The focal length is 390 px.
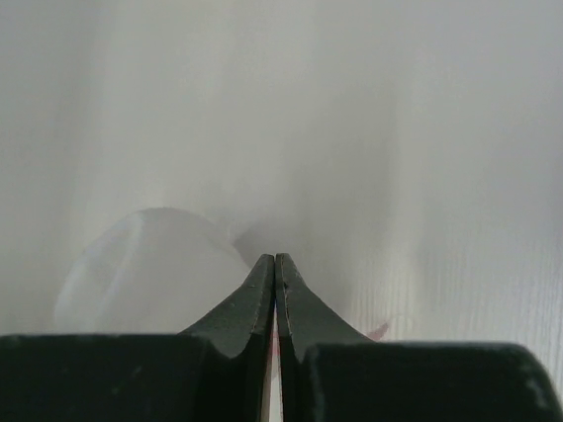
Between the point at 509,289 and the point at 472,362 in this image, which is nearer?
the point at 472,362

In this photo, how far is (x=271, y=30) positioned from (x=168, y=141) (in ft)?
0.52

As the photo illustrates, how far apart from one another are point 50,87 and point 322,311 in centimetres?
56.8

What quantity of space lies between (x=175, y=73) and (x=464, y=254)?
0.34 metres

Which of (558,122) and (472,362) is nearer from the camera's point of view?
(472,362)

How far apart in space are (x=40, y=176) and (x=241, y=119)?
31.2 cm

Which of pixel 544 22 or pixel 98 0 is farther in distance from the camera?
pixel 98 0

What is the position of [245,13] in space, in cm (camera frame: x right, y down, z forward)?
(-3.6, -20.3, 39.4)

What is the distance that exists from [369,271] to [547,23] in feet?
0.74

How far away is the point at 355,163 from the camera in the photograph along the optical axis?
1.080ft

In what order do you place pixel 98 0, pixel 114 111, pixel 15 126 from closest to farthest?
pixel 114 111 < pixel 98 0 < pixel 15 126

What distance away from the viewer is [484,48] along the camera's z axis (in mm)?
294

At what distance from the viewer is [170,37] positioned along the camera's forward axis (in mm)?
435

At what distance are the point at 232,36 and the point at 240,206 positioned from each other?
17.9 centimetres

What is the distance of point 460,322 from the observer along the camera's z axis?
0.928 feet

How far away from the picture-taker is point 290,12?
37.2cm

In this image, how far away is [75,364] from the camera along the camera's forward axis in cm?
3.3

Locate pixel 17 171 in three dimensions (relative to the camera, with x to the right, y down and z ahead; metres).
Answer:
(-0.365, -0.055, 0.533)

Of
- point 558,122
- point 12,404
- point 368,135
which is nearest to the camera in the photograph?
point 12,404

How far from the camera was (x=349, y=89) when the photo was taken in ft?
1.11

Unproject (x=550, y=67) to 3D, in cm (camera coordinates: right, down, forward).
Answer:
(19.4, -10.4, 27.4)

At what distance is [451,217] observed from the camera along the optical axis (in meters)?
0.29

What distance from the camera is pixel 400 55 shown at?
12.66 inches
